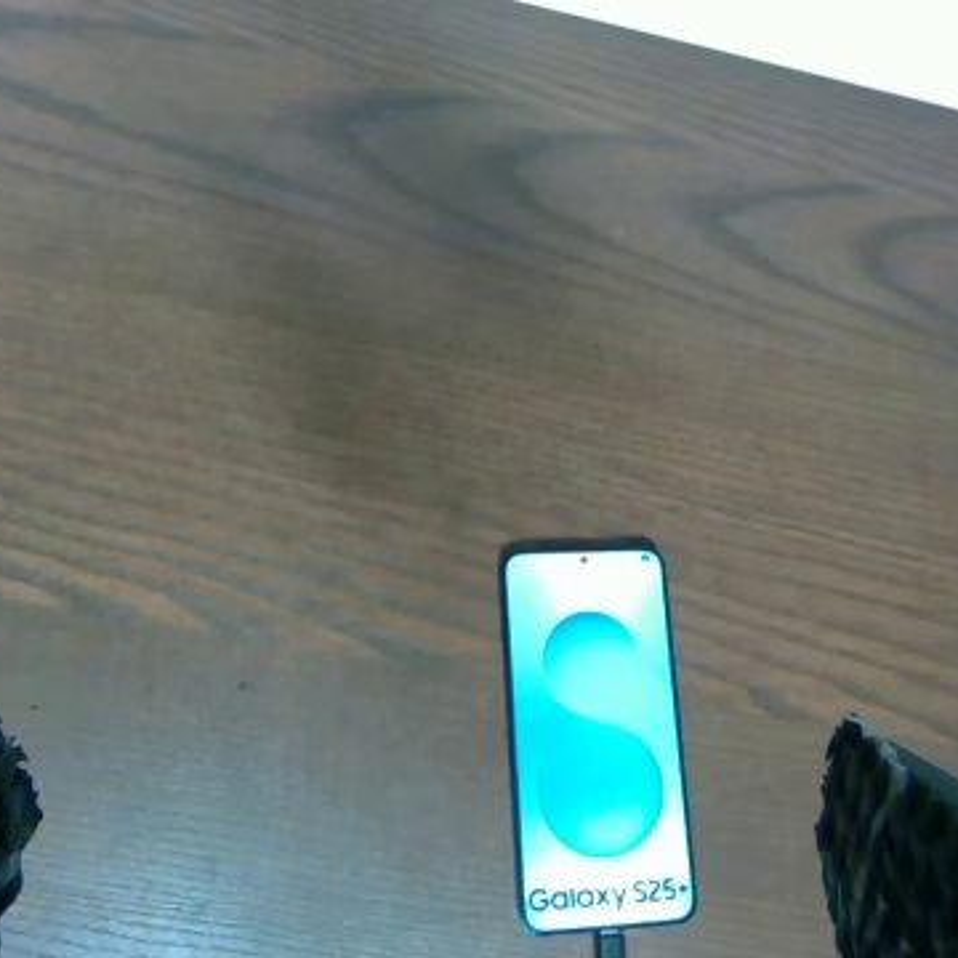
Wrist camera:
how far in front of the tool tip is the phone at (584, 602), along the approach
(in cm)
24.7 centimeters
For alignment with the phone at (584, 602), would you move the gripper left or right?
Right
